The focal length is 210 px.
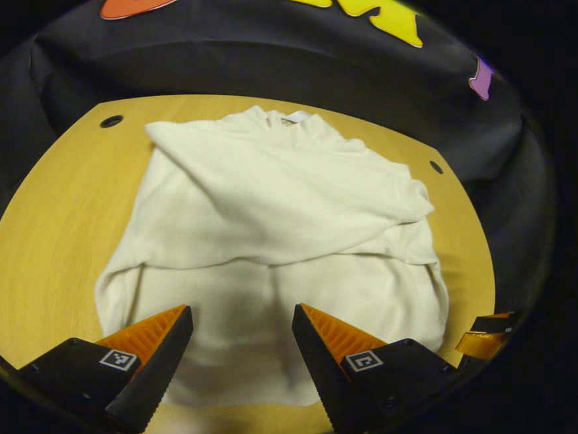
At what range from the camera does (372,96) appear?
0.447 meters

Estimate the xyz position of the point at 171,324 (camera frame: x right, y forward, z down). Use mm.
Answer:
(-64, 91, 70)

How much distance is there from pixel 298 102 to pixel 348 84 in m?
0.146

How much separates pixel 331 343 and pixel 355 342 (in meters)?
0.013

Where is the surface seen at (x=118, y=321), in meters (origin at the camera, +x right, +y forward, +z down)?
(-0.128, 0.103, 0.094)

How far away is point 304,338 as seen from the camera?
0.110 m

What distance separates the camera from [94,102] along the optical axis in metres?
0.312

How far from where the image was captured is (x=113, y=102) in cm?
33.5

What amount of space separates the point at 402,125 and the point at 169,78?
64.3cm

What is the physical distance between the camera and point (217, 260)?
0.172 m

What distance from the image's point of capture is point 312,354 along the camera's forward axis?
0.308ft

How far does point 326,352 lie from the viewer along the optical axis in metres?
0.081

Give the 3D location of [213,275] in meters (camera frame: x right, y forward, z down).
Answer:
(-0.064, 0.165, 0.057)

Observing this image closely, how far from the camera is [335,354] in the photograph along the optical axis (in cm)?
7.6

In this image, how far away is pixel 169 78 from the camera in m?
0.338
